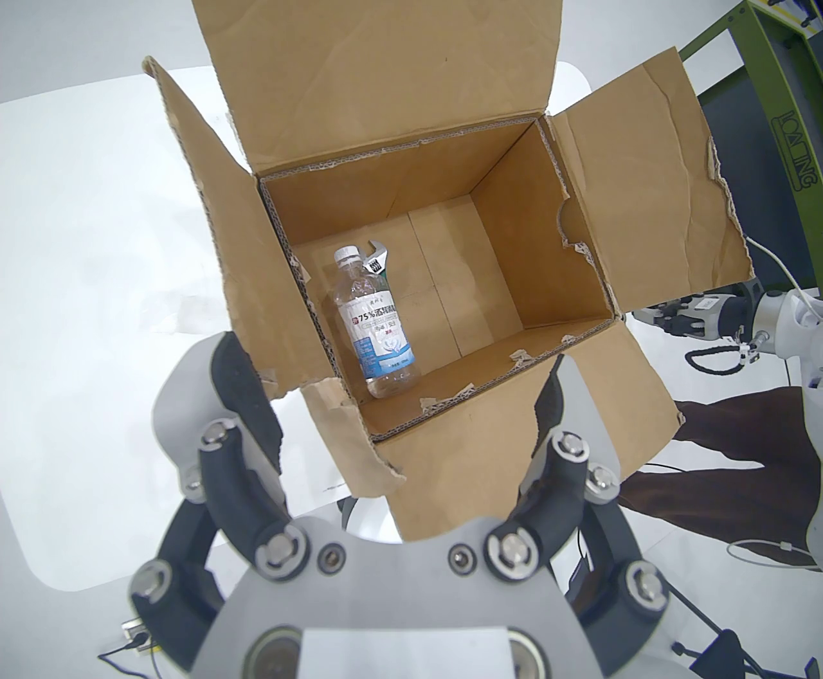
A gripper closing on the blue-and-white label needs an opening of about 59 millimetres.
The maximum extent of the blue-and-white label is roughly 90 millimetres.
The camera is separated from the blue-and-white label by 347 millimetres.
